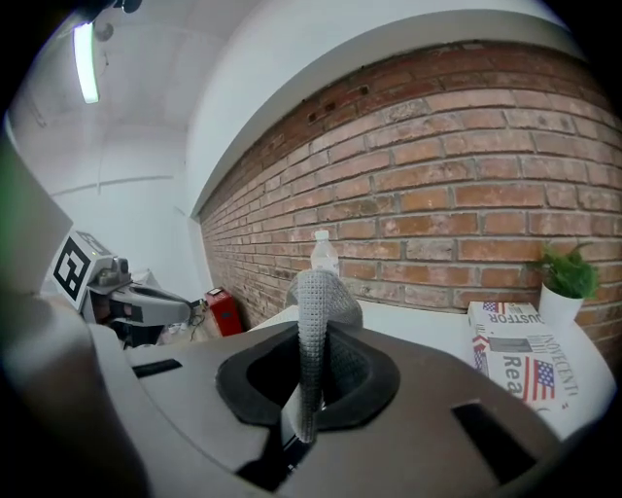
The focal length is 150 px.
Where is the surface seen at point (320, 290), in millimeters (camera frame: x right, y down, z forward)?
(5, 26, 89)

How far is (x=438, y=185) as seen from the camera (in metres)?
0.251

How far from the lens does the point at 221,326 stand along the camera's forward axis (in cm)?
103.6

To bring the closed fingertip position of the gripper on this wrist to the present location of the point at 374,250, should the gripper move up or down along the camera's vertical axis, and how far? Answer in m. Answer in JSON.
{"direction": "up", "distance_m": 0.046}

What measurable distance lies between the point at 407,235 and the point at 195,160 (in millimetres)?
1846

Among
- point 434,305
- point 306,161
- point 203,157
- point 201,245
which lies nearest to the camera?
point 434,305

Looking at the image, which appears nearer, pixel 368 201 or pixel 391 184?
pixel 391 184

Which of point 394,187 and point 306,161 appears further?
point 306,161

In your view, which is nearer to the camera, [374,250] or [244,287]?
[374,250]

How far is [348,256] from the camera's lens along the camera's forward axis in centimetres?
43.6

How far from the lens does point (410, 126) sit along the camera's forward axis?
9.96 inches

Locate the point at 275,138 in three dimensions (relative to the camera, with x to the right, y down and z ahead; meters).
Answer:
(-0.163, -0.483, 0.551)

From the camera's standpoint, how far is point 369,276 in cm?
40.1

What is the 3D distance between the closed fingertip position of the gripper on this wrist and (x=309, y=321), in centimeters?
2.6

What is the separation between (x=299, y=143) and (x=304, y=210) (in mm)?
256

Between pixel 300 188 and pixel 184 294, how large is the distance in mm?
2585

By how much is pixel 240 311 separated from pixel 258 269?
2.620 ft

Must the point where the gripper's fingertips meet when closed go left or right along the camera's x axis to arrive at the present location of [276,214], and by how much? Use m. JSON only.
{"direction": "left", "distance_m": 0.152}

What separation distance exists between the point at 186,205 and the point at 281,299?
2.362 metres

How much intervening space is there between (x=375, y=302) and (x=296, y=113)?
2.390 feet

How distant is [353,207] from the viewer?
15.69 inches

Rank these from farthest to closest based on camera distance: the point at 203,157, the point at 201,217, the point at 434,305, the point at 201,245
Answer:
the point at 201,245 > the point at 201,217 > the point at 203,157 > the point at 434,305

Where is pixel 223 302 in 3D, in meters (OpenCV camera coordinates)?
(-0.728, 0.441, 1.051)

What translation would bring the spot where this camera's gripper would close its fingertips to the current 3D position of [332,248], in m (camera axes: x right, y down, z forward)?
(0.056, -0.052, 0.239)

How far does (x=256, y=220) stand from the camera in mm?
755

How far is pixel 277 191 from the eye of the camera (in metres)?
0.598

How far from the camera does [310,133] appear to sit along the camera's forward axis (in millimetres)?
436
